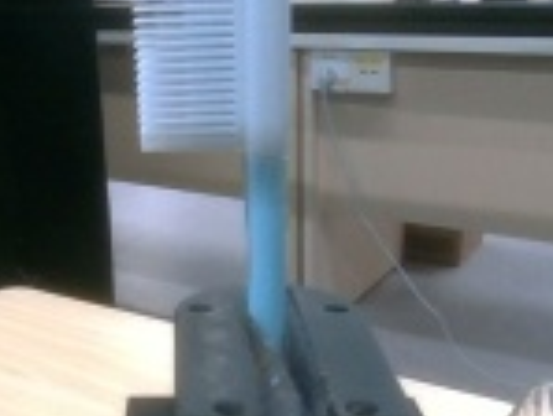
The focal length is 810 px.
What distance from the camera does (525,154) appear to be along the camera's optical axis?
1.597 m

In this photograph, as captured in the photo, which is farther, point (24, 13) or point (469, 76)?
point (469, 76)

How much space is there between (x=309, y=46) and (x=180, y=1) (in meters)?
1.641

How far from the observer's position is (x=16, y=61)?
142.7 cm

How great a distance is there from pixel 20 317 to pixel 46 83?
902mm

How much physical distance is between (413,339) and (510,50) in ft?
2.426

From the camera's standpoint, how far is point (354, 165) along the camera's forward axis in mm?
1772

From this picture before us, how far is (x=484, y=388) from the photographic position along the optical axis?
5.714ft

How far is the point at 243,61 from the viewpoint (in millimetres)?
94

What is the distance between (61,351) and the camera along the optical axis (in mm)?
545

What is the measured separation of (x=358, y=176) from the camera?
1779 millimetres

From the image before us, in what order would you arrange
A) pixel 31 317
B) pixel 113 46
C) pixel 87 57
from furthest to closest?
1. pixel 113 46
2. pixel 87 57
3. pixel 31 317

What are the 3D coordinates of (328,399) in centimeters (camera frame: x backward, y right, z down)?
(-7.9, 0.5, 1.9)

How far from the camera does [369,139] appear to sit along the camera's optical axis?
1.736 m

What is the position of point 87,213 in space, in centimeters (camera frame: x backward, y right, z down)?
(-147.0, -35.2, 1.0)

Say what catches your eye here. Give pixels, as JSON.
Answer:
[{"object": "toothbrush", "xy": [254, 224]}]

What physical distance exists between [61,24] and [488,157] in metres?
0.842

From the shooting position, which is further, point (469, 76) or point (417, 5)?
point (469, 76)
